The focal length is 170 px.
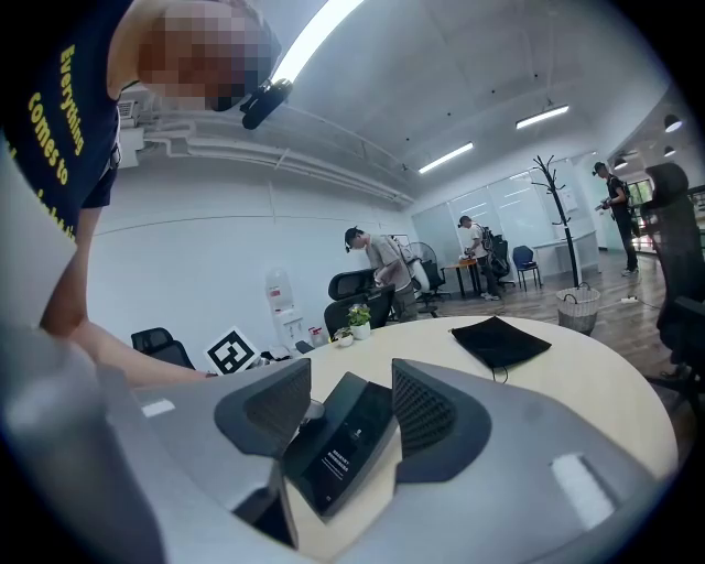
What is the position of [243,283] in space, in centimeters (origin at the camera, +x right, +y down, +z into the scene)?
(-126.1, 5.4, 177.5)

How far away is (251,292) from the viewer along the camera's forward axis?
1.816m

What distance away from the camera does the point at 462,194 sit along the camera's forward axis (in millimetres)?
3476

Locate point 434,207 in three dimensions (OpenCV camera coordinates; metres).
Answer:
(2.284, -1.949, 4.055)

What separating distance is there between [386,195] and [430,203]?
4.847 ft

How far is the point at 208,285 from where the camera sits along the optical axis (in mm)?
1510

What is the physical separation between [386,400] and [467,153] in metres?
5.276

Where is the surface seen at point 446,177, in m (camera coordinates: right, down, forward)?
(2.531, -2.673, 3.641)

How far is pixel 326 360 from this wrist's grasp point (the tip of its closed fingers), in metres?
0.547

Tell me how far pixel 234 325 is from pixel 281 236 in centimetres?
130.3

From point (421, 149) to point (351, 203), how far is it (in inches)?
84.24

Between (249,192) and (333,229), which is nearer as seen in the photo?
(249,192)

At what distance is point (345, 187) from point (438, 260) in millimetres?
3045

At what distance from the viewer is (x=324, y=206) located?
9.134ft

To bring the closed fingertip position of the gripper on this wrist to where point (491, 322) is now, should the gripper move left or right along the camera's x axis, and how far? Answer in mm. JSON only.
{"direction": "right", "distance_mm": 466}

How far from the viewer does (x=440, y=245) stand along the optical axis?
4.124m

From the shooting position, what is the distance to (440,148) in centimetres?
312.5

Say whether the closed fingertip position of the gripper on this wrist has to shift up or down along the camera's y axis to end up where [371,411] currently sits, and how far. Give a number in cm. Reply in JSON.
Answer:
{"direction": "down", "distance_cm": 13.3}

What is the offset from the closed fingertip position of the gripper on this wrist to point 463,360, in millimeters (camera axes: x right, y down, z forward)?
(293, 155, 245)

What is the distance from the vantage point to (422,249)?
430.1cm

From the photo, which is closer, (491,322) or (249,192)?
(491,322)

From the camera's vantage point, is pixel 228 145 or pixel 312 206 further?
pixel 312 206

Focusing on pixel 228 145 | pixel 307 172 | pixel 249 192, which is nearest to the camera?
pixel 228 145

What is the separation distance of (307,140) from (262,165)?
96.0 cm

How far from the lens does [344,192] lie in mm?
3205

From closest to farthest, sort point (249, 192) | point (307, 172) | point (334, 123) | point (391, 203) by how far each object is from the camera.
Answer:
point (334, 123)
point (249, 192)
point (307, 172)
point (391, 203)

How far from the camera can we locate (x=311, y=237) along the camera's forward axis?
2.499 m
